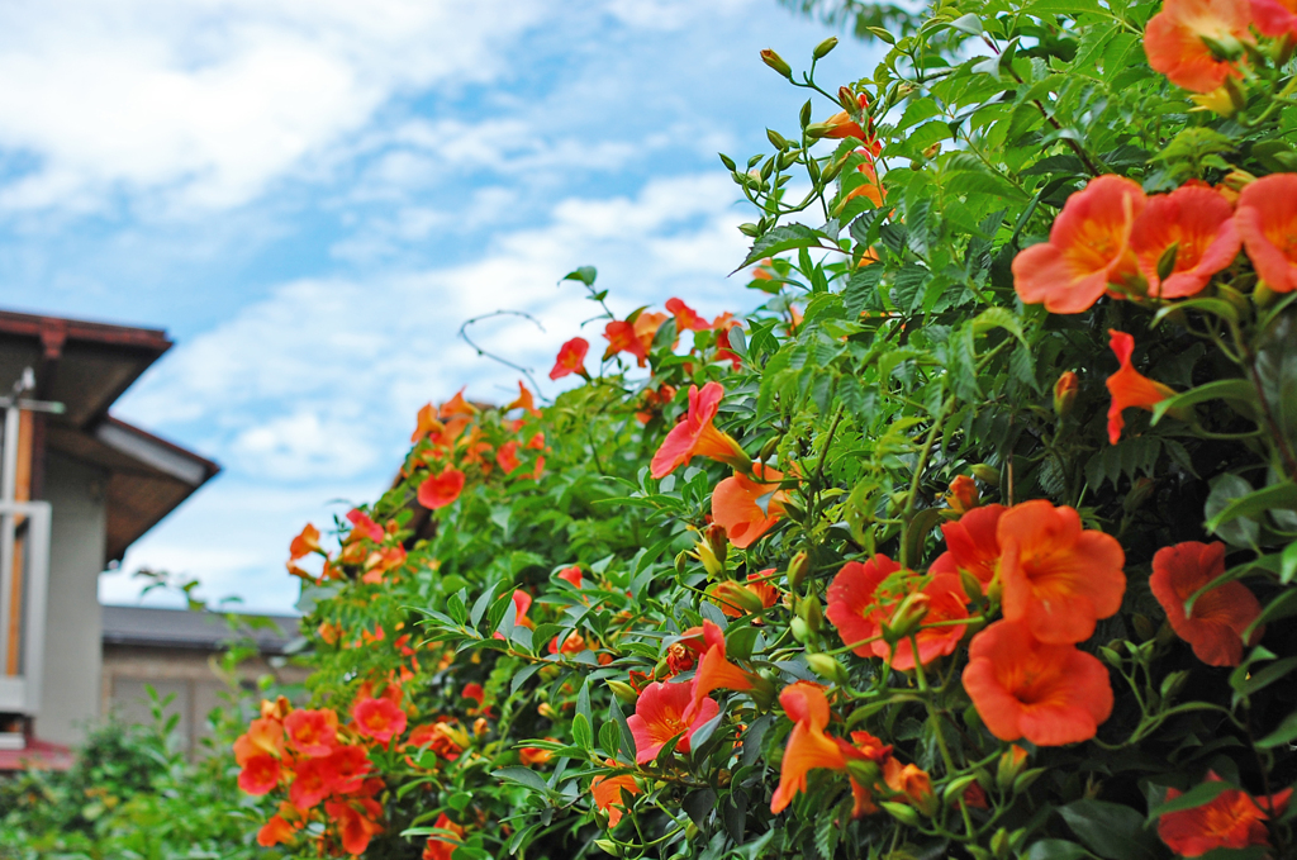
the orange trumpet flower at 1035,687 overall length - 3 inches
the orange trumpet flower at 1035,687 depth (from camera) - 26 inches
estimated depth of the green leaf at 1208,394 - 26 inches
